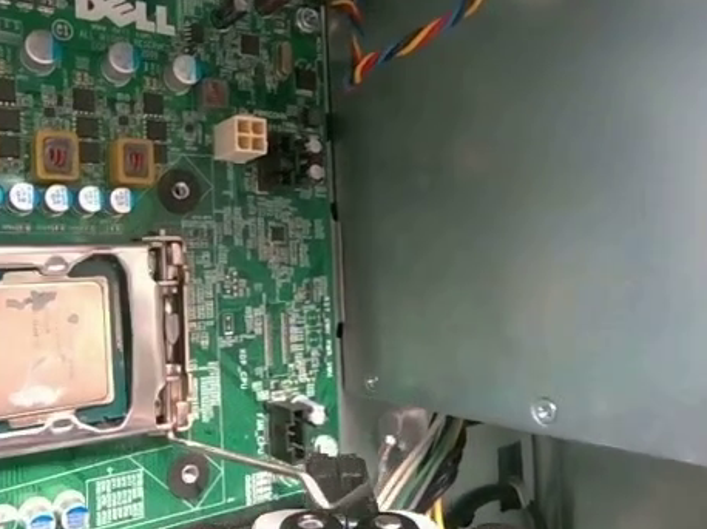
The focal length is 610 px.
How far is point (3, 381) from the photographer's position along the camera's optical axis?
0.13m

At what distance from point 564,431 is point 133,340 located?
10.2cm

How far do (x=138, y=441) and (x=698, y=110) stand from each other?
0.14 metres

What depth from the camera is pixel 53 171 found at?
13.4cm

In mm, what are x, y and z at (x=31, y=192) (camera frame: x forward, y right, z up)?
(130, -72, 16)

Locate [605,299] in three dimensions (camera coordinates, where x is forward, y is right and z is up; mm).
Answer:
(132, 53, -7)

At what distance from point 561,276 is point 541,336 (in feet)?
0.05

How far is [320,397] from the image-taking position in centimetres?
18.8

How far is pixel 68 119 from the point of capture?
0.14 metres

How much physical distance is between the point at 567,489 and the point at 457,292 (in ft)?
0.44

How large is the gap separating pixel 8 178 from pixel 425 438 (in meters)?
0.14

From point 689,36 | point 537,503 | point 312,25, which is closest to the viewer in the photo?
point 689,36

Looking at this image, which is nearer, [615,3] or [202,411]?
[615,3]

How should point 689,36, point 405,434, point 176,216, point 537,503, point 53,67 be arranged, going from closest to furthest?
point 689,36 < point 53,67 < point 176,216 < point 405,434 < point 537,503

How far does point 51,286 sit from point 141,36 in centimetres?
7.0

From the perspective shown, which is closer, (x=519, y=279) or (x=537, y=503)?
(x=519, y=279)

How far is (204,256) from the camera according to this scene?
0.17 meters

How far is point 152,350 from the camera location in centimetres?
14.6

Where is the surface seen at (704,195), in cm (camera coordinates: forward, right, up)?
(11.7, 6.5, 1.3)

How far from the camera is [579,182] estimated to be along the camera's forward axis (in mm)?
136

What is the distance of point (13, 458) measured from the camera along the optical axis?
0.438ft

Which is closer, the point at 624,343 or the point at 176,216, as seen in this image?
the point at 624,343

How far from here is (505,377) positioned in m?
0.15
